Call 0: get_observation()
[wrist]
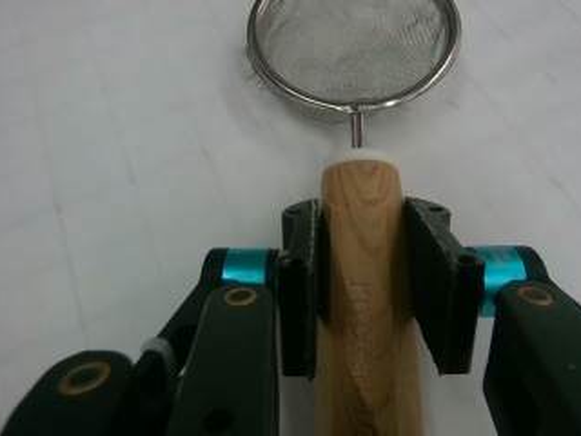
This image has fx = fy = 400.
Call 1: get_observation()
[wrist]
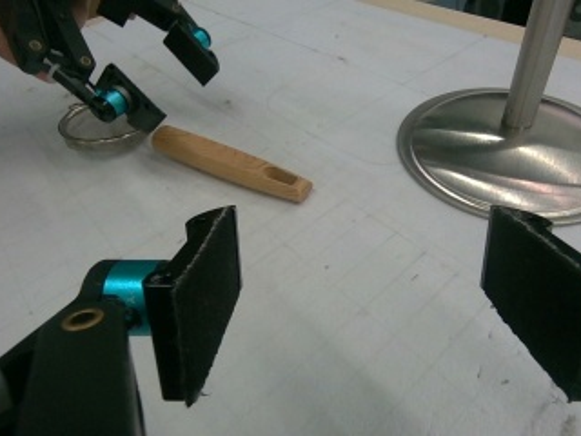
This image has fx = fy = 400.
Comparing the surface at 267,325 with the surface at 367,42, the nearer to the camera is the surface at 267,325.
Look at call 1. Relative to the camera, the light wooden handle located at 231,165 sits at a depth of 0.250m.
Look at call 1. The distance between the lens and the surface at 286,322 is 0.186m.
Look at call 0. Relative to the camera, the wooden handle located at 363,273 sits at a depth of 0.081m.
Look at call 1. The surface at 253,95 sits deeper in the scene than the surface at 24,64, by 0.123m.
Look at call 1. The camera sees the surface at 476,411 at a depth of 0.147m.
